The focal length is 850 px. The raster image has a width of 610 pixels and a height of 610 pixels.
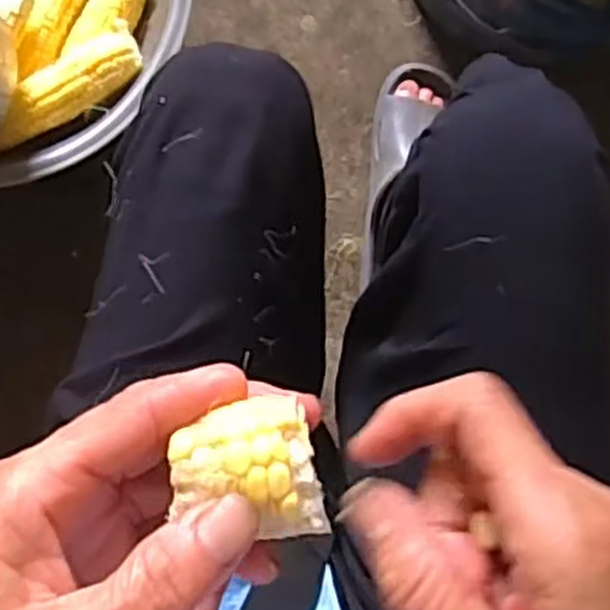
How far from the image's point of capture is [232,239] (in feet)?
1.501

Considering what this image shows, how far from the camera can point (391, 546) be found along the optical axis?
0.239 metres

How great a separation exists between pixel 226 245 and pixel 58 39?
411 millimetres

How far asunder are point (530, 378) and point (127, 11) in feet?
1.742

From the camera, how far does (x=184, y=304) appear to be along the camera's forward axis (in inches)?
17.79

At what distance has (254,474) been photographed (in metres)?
0.243

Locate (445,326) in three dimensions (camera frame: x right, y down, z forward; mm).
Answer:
(71, 9, 435)

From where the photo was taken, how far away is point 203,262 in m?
0.454

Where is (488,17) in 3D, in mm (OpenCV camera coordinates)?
(154, -241, 681)

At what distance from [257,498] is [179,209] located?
24.1 cm

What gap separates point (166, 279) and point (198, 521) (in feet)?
0.743

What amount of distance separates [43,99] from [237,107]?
13.13 inches

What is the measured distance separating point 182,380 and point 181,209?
208mm

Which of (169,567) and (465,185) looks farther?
(465,185)

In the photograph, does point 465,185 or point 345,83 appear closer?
point 465,185

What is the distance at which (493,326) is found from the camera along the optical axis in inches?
16.27

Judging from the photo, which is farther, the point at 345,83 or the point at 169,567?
the point at 345,83

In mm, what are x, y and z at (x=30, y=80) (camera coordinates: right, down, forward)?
(-241, -198, 722)

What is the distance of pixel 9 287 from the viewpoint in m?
0.805

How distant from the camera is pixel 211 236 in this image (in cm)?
45.4

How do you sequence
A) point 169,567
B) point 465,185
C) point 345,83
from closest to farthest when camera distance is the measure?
point 169,567
point 465,185
point 345,83

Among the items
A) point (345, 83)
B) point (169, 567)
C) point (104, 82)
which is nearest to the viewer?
point (169, 567)

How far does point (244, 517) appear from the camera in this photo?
24.2cm
